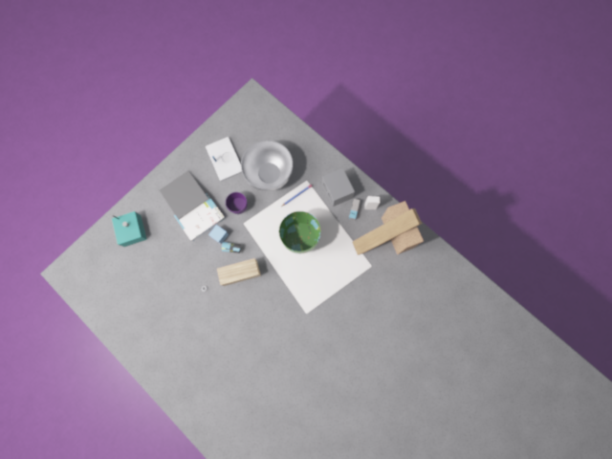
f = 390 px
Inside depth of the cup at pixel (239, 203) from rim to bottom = 4 centimetres
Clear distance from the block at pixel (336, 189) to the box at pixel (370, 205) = 4 centimetres
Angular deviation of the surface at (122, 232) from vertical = 90°
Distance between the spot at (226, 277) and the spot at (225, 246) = 9 centimetres
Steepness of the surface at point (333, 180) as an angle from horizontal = 0°
